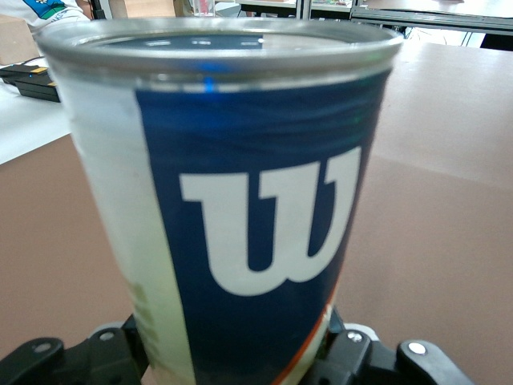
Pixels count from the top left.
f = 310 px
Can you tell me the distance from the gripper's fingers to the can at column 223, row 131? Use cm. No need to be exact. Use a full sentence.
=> The gap between the jaw tips and the can at column 223, row 131 is about 13 cm.
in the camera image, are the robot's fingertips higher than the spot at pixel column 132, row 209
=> No.
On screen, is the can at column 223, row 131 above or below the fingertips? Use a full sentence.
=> The can at column 223, row 131 appears above the fingertips in the 2D image.
